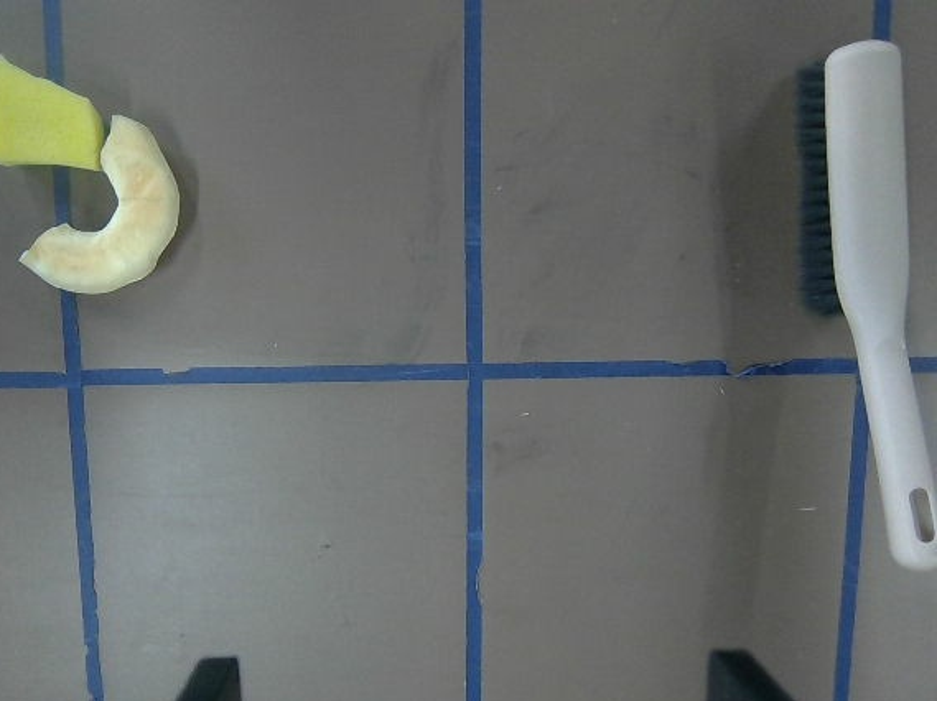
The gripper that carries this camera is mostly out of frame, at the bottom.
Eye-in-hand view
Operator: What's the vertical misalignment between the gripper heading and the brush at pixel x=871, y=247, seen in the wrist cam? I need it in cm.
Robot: Up: 11.3 centimeters
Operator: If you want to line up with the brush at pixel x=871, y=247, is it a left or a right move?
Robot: Right
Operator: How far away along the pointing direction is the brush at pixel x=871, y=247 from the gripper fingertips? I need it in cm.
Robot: 24.9 centimeters
